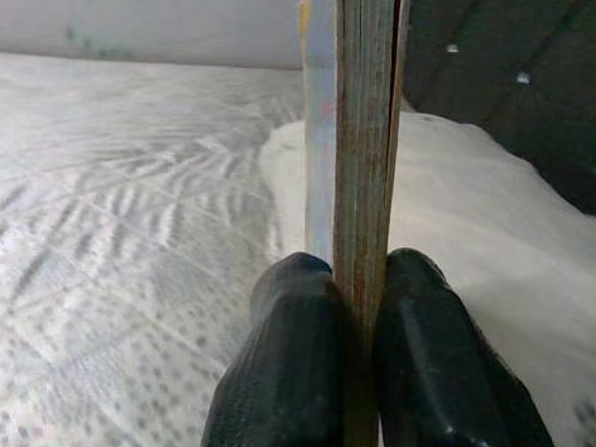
(1) Taking depth into account, what's the distance between the spot at (381, 332) and the board at (363, 142) in cm? Number only.
Solution: 3.0
(2) Between the spot at (384, 183) and the spot at (541, 269), how far is it in cm? Number only.
Solution: 33.5
(3) Out of the spot at (541, 269) and the board at (363, 142), which one is the farther away?
Solution: spot at (541, 269)
(4) Between the spot at (462, 43) and the spot at (590, 43), how far is it in cm? Number only.
Solution: 35.7
(5) Find the distance between the spot at (578, 387) and the camera. [cm] Number only.
Solution: 31.1
(6) Which has the larger depth value, the spot at (381, 332) or the spot at (462, 43)?
Solution: spot at (462, 43)
(7) Compute the depth of the spot at (384, 183) in camera coordinates. [cm] Number only.
Solution: 8.0
